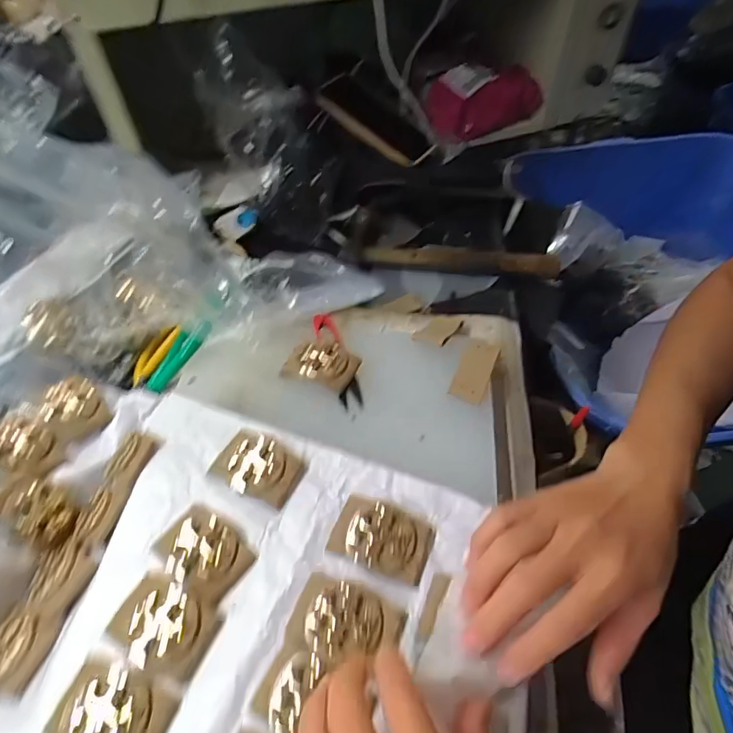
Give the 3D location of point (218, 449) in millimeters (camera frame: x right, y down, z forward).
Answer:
(-110, 62, 371)

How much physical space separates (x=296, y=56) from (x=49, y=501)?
536mm

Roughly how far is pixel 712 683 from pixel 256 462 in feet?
0.952

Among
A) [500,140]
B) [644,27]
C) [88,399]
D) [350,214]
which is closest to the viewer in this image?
[88,399]

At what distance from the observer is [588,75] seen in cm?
70.1

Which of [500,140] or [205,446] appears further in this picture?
[500,140]

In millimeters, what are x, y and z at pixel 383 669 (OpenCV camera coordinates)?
(8, 141, 233)

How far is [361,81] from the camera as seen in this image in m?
0.677

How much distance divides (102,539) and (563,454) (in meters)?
0.403

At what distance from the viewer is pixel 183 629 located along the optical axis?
0.954 feet

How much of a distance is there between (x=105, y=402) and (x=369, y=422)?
0.232 m

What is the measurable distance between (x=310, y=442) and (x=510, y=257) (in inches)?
12.24

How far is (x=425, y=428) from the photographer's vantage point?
381 millimetres

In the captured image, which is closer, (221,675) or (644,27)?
(221,675)

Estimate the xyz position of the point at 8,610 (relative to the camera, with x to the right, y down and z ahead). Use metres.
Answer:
(-0.246, 0.168, 0.343)

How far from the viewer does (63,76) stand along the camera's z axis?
71.2 centimetres

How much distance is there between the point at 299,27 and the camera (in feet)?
1.786

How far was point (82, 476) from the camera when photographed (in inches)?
15.44

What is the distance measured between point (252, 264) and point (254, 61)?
23.6cm

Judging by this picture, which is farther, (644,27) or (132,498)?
(644,27)

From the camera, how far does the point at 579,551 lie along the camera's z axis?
0.258 m

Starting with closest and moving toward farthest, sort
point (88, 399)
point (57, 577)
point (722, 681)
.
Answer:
point (722, 681), point (57, 577), point (88, 399)

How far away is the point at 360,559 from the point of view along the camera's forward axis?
0.313 meters
